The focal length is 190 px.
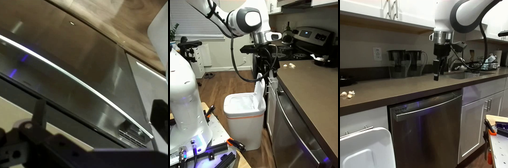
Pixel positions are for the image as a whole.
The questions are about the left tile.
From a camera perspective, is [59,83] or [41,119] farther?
[59,83]

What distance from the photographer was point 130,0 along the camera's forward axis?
104.7 centimetres

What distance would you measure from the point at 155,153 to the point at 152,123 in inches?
2.78

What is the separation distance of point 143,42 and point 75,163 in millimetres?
1132

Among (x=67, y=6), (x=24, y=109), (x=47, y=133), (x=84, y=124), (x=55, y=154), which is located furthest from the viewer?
(x=67, y=6)

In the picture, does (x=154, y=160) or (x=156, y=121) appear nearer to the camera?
(x=154, y=160)

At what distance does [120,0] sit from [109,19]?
0.350ft

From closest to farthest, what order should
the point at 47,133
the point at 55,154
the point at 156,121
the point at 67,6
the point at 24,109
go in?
the point at 55,154
the point at 47,133
the point at 156,121
the point at 24,109
the point at 67,6

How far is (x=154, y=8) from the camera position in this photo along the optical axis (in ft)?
3.461

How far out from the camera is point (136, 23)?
109.4 centimetres

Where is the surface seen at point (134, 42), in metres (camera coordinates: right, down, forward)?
(0.281, -0.233, 1.134)

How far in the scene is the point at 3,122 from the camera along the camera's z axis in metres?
0.326

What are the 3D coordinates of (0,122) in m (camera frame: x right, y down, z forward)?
(-0.145, 0.067, 0.325)

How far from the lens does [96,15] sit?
3.570ft

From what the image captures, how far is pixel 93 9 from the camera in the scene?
1.077 meters

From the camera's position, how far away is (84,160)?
0.081m

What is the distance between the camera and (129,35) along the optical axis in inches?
44.16

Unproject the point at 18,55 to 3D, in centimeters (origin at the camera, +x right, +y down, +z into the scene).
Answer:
(-13.9, -6.0, 40.0)

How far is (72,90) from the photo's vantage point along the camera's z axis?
0.422 meters

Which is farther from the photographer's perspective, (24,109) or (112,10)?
(112,10)

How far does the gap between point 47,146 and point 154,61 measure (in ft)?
3.794

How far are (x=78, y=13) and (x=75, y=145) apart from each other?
3.547 ft
